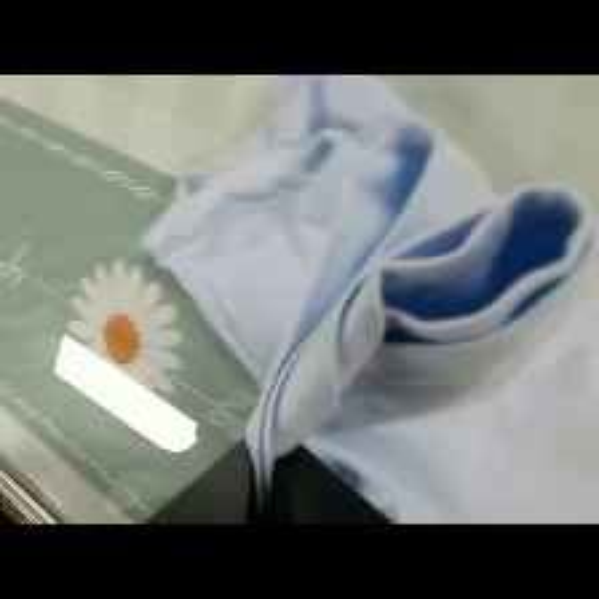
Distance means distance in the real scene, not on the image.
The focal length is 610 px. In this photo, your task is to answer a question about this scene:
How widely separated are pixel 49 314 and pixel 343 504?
42.2 cm

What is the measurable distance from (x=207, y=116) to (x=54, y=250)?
0.18m

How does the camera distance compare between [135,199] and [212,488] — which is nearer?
[212,488]

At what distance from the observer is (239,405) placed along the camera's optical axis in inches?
16.74

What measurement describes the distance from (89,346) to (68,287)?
5.2 cm

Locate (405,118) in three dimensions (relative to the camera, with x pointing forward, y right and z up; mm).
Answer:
(333, 79, 116)

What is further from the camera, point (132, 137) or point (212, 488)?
point (132, 137)

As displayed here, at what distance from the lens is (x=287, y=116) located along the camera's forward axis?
0.37m

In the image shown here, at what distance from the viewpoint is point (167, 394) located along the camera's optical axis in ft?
1.52

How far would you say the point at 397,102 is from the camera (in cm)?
33.6

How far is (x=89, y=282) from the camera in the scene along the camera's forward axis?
1.606 ft

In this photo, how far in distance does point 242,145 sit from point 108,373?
21.3cm

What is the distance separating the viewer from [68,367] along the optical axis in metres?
0.51

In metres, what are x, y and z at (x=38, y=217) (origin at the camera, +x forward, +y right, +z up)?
(0.511, -0.184, 0.096)

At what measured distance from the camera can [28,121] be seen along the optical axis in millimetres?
506

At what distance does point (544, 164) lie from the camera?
0.998 feet

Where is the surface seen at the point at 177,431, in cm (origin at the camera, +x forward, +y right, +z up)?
(46.1, -6.2, -7.5)

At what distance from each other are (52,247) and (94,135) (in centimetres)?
10.0

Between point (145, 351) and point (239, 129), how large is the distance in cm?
17.9

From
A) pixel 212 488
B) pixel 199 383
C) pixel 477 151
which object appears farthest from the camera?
pixel 199 383

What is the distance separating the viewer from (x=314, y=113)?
35.9cm

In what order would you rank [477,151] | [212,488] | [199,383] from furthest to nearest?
[199,383], [477,151], [212,488]
